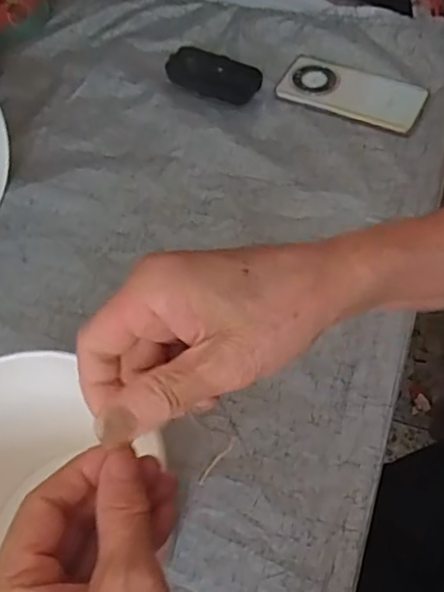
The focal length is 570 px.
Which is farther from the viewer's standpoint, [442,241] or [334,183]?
[334,183]

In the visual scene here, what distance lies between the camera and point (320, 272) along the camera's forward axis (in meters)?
0.251

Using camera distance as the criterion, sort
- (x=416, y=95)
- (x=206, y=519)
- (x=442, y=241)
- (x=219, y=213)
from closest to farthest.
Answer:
(x=442, y=241), (x=206, y=519), (x=219, y=213), (x=416, y=95)

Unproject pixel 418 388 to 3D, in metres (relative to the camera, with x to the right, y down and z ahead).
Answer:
(0.395, 0.184, 1.105)

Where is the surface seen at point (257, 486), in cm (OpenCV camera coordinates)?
(2.8, 14.6, 42.8)

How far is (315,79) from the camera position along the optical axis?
66.5 cm

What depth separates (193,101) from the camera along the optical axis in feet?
2.184

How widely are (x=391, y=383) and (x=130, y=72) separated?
0.472 m

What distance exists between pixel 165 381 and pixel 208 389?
19mm

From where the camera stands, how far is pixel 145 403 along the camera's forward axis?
245 millimetres

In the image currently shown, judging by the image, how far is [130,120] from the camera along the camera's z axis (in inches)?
25.89

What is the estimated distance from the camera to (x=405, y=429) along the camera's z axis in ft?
3.509

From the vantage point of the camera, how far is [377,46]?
0.683 m

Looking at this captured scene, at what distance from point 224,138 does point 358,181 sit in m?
0.149

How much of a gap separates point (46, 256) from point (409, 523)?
404 mm

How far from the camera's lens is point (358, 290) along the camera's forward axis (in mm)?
255

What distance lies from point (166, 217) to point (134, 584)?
0.406 metres

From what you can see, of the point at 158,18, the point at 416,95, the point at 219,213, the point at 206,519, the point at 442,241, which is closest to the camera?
the point at 442,241

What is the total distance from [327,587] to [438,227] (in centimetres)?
26.0

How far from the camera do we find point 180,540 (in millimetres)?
414

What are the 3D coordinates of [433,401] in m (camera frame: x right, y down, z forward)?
(0.420, 0.210, 1.089)

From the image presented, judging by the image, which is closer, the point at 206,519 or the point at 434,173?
the point at 206,519

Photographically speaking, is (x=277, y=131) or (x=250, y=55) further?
(x=250, y=55)
